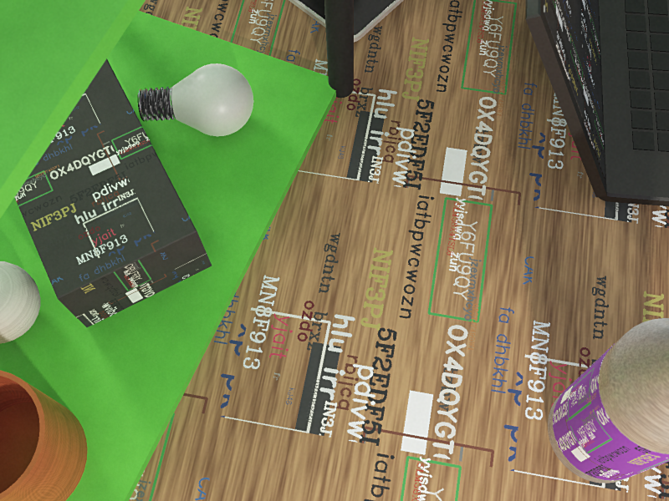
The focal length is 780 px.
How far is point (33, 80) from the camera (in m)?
0.280
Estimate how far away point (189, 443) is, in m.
0.531
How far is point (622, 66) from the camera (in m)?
0.633
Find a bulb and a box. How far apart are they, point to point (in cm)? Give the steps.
Bulb: pixel (202, 100), depth ≈ 57.2 cm
Box: pixel (107, 210), depth ≈ 52.4 cm
Gap in the image plane ≈ 10.0 cm
Depth gap = 57.2 - 52.4 = 4.8 cm
Total distance = √(gap in the image plane² + depth gap²) = √(10.0² + 4.8²) = 11.1 cm
